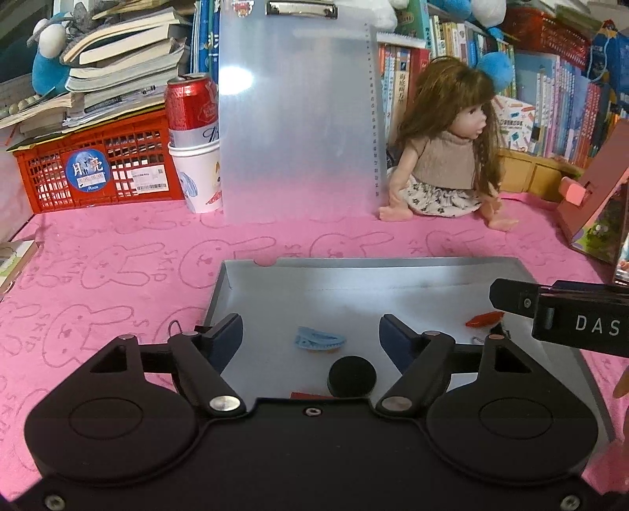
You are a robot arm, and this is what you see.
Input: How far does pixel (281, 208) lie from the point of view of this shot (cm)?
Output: The distance from the camera to pixel (281, 208) is 37.1 cm.
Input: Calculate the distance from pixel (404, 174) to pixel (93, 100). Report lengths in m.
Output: The real-world distance between pixel (404, 174) and pixel (93, 100) is approximately 0.471 m.
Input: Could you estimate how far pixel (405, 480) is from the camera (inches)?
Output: The depth of pixel (405, 480) is 1.5 in.
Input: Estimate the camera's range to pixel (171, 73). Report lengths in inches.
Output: Pixel (171, 73) lies at roughly 12.0 in from the camera.
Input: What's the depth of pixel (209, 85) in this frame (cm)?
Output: From the lens, pixel (209, 85) is about 28.9 cm away.
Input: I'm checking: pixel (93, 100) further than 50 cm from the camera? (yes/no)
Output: no
